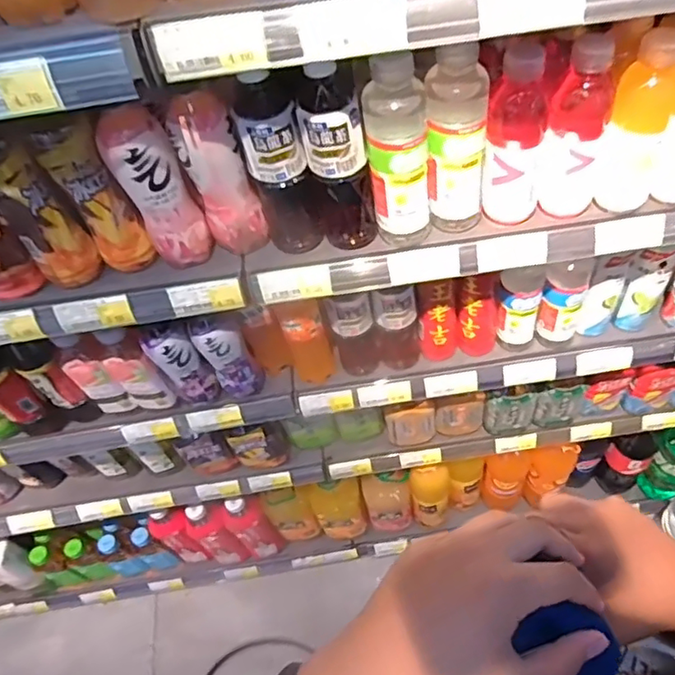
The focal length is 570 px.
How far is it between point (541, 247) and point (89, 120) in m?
0.500

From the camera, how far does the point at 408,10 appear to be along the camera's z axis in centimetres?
48.1

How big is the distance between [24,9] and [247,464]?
0.805 meters

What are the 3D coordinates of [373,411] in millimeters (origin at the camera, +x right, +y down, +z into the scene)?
(72, 142, 1061)

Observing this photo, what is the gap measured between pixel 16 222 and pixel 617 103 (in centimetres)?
64.4

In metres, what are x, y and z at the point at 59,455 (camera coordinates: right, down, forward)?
(-0.510, 0.229, 1.127)

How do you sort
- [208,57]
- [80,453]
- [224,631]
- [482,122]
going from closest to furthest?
[208,57] < [482,122] < [80,453] < [224,631]

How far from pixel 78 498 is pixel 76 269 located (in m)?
0.654

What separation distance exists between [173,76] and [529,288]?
530 millimetres

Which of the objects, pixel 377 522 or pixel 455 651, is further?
pixel 377 522

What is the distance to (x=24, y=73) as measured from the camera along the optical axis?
507 millimetres

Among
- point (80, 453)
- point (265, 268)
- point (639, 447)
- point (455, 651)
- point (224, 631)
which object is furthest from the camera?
point (224, 631)

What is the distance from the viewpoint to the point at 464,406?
3.457 ft

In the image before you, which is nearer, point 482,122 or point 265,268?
point 482,122

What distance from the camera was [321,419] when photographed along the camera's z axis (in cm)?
109.9

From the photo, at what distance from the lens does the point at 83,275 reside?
28.38 inches

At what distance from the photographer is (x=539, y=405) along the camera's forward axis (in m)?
1.070

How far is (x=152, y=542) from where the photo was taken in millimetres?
1377

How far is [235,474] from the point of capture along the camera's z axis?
1.145 metres

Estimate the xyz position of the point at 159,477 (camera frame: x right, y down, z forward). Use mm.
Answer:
(-345, 283, 1166)

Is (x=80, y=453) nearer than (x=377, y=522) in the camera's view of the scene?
Yes

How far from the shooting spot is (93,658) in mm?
1529

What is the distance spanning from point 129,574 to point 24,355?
0.828m
